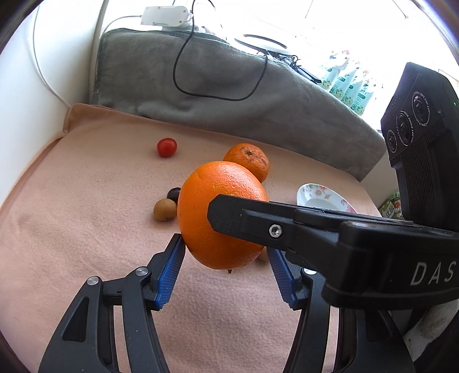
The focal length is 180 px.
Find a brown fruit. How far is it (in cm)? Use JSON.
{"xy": [165, 210], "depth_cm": 18.5}
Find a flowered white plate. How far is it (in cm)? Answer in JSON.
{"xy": [318, 196], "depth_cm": 29.6}
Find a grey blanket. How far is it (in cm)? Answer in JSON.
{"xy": [289, 113], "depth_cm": 32.0}
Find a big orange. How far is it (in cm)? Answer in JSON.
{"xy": [217, 250], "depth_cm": 9.5}
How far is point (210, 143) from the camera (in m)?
0.334
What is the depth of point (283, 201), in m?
0.283
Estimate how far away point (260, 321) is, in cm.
13.5
